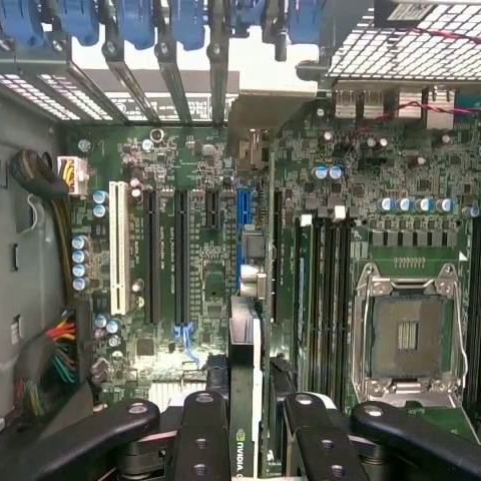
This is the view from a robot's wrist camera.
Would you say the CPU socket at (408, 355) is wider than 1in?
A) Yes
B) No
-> A
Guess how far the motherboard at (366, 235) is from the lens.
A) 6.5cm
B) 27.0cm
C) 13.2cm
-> B
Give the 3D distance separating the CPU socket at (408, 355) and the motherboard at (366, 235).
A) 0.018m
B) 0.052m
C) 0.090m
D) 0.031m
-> C
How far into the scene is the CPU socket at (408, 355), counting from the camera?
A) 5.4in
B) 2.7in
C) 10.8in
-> C
